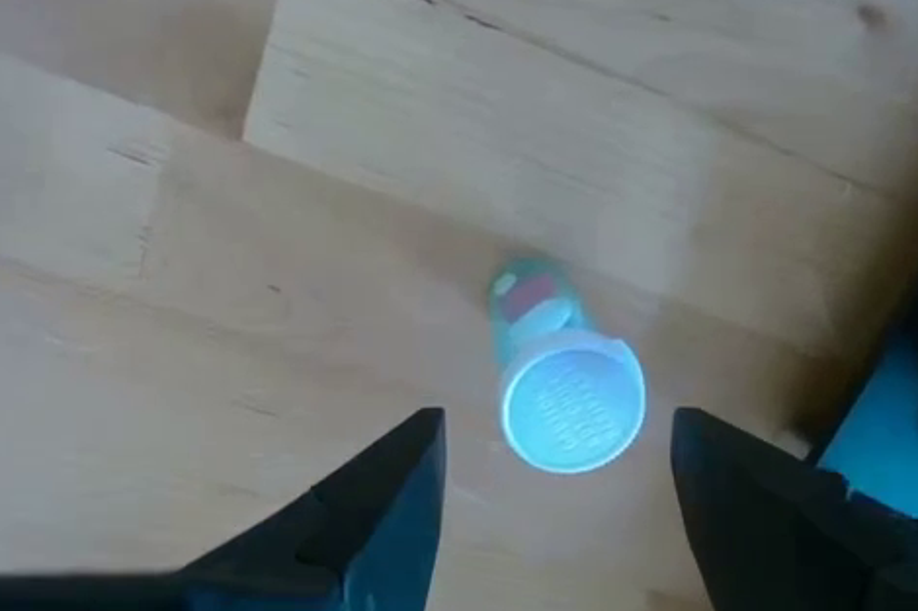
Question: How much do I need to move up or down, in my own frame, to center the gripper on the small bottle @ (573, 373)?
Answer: Up: 11 millimetres

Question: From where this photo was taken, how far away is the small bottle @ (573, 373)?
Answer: About 102 millimetres

